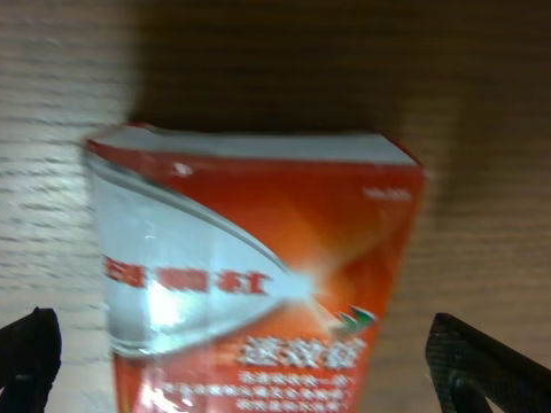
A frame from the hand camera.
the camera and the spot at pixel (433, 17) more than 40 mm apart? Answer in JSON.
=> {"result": true}
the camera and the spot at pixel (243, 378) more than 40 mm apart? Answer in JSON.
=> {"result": true}
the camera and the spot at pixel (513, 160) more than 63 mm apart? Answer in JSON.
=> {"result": true}
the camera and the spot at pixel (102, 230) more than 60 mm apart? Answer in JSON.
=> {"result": true}
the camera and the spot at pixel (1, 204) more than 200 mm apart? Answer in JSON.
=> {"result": false}
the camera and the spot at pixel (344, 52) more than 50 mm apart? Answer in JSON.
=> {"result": true}
